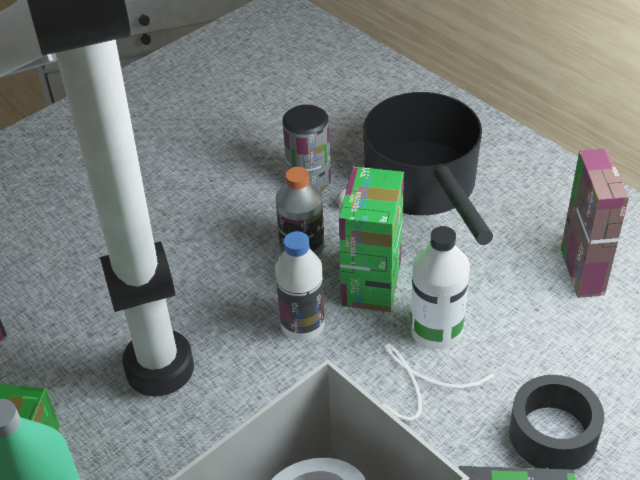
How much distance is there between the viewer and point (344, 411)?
44.02 inches

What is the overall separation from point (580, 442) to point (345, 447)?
264 mm

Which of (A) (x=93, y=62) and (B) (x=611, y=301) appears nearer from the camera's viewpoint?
(A) (x=93, y=62)

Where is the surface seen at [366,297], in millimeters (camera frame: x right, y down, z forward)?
(61, 75, 1342)

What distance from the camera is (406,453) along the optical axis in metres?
1.053

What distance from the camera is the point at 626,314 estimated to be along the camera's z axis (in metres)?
1.338

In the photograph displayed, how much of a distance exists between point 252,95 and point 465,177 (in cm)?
42.3

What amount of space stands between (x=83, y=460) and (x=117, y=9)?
619mm

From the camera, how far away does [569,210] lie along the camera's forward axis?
4.467ft

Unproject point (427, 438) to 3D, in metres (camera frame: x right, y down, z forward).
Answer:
(0.127, 0.235, 1.216)

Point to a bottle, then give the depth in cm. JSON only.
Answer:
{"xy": [300, 289], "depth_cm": 125.5}

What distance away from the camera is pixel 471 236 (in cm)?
144.7

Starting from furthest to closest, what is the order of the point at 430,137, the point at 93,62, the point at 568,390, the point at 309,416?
the point at 430,137 → the point at 568,390 → the point at 309,416 → the point at 93,62

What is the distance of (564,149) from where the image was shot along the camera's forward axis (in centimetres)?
157.0

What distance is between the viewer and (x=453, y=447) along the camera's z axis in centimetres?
120.6

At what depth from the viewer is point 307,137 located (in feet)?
4.718

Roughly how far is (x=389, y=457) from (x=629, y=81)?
0.650 metres

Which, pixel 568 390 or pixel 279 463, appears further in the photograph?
pixel 568 390
